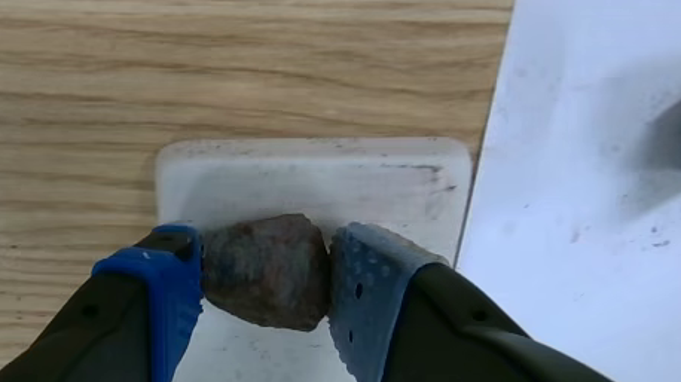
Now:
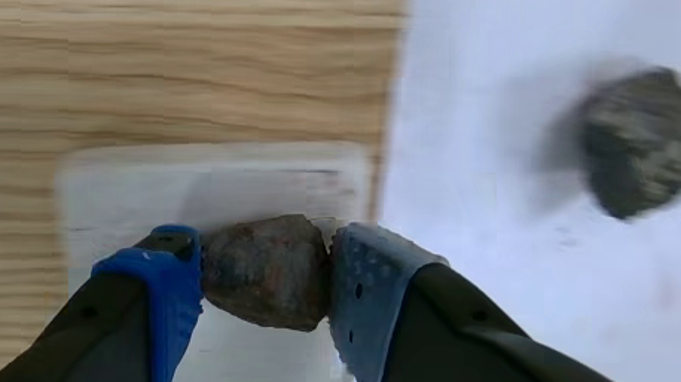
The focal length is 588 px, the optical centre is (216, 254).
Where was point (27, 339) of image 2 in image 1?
hidden
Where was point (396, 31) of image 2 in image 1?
[505, 27]
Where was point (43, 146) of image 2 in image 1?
[139, 139]
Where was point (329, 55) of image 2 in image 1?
[431, 50]
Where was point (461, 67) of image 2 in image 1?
[565, 63]
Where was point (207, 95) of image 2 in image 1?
[305, 90]
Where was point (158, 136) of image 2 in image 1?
[253, 130]
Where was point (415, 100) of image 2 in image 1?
[515, 96]
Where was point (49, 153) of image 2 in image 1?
[144, 146]
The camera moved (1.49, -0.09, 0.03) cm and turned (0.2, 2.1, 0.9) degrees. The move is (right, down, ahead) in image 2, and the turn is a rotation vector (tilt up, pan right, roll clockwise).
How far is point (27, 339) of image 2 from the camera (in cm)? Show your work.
Same point in image 1: hidden, so can't triangulate
Depth: about 14.5 cm
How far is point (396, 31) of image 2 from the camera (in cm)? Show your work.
Same point in image 1: (505, 27)
Lens distortion: small
Corrected for the turn = (505, 27) rotated by (-0.2, -2.1, -0.9) degrees = (475, 29)
Parallax in x = 475 - 396 = 79 px
Pixels from centre = 475 - 216 = 259 px
Depth = (focal length * move right - pixels from centre * move ahead) / parallax = (588 * 1.49 - 259 * 0.03) / 79 = (876.12 - 7.77) / 79 = 868.35 / 79 = 11.0 cm
